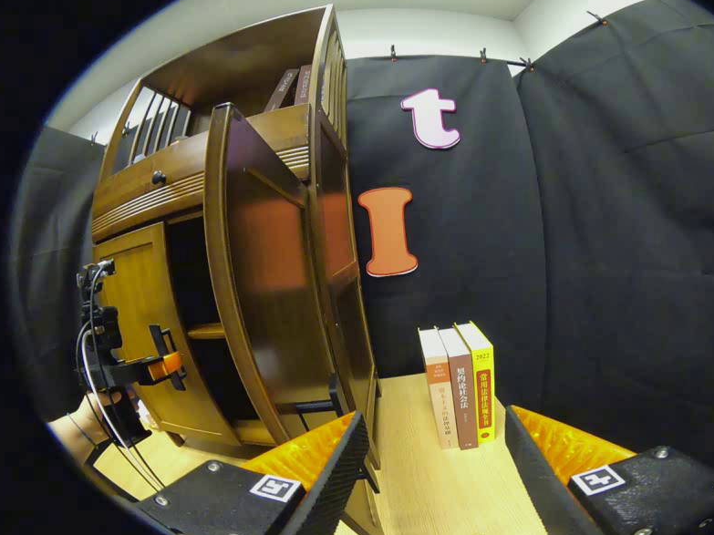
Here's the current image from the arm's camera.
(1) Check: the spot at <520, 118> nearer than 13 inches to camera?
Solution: no
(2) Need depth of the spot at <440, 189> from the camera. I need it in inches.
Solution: around 35.7 inches
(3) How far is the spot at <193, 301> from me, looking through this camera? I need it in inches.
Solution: around 21.3 inches
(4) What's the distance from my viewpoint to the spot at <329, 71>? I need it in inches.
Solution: around 19.9 inches
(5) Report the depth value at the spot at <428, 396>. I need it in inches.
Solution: around 29.9 inches
